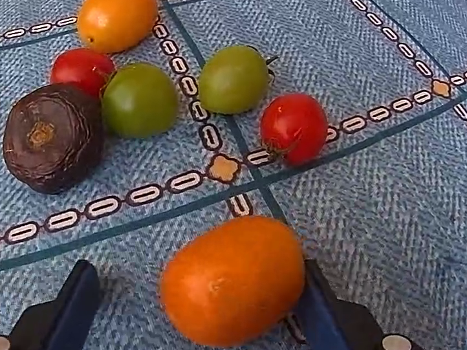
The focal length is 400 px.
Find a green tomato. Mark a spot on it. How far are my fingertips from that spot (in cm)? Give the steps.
Where the fingertips would meet: at (192, 272), depth ≈ 13.1 cm
Green tomato: at (141, 105), depth ≈ 14.5 cm
Ahead = object depth - fingertip depth = 14.5 - 13.1 = 1.4 cm
Right of the fingertips ≈ -1.9 cm
Down from the fingertips ≈ -5.8 cm
Total distance = sqrt(ahead^2 + right^2 + down^2) = sqrt(1.4^2 + (-1.9)^2 + (-5.8)^2) = 6.3 cm
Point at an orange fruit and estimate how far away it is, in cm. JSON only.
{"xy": [238, 277], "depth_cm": 9.3}
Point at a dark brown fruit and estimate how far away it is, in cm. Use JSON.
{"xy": [55, 128], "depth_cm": 13.5}
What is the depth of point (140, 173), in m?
0.150
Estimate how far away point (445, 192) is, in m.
0.140
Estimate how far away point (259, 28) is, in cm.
20.5
